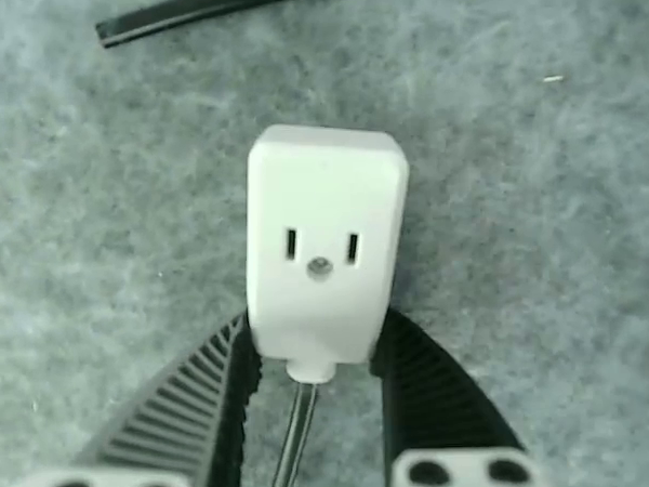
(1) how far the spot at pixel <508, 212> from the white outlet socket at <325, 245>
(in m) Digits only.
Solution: 0.052
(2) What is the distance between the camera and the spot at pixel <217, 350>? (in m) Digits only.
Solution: 0.106
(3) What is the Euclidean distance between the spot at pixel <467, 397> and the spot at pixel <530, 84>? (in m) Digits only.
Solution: 0.075
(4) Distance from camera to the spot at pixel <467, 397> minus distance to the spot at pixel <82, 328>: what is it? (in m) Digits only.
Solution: -0.036
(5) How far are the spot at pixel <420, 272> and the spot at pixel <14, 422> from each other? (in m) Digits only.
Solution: 0.116
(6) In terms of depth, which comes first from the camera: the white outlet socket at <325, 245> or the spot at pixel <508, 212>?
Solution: white outlet socket at <325, 245>
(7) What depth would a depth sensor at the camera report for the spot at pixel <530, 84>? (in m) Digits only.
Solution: 0.117
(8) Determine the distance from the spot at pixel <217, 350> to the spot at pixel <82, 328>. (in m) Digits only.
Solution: 0.046
